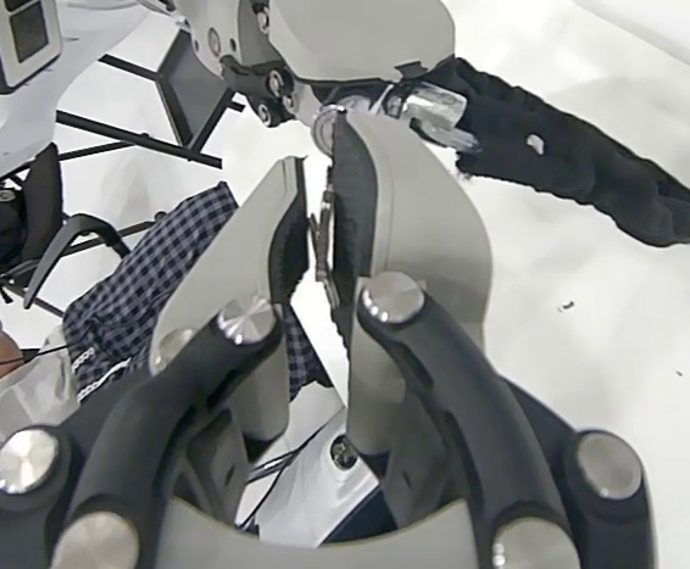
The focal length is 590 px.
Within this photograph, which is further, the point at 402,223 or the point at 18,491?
the point at 402,223

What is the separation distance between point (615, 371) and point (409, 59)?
298 millimetres

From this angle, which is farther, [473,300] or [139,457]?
[473,300]

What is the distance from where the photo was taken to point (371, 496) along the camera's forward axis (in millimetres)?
854

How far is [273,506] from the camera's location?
1005 millimetres

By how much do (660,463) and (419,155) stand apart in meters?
0.334

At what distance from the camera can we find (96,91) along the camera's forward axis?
2.944m

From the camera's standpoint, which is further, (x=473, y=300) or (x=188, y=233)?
(x=188, y=233)

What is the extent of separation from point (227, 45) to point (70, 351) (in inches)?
35.67

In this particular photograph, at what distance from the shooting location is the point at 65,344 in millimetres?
1027

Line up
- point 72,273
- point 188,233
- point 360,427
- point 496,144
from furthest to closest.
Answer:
point 72,273 > point 188,233 > point 496,144 > point 360,427

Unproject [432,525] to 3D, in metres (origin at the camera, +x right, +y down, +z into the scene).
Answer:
(0.009, 0.025, 0.069)

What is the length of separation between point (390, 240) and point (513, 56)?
1.358ft

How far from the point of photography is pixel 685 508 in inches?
13.91

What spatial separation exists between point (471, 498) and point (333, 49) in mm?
124

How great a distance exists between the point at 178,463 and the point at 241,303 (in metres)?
0.025

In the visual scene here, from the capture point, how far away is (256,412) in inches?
3.46

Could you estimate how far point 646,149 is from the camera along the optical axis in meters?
0.375

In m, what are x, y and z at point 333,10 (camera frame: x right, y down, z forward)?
(-0.004, -0.080, 0.159)

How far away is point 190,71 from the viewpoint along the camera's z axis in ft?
4.366

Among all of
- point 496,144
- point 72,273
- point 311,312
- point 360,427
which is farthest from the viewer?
point 72,273

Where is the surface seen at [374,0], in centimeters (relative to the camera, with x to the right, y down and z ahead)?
(0.8, -8.6, 16.4)

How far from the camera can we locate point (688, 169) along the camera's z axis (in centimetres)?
35.6
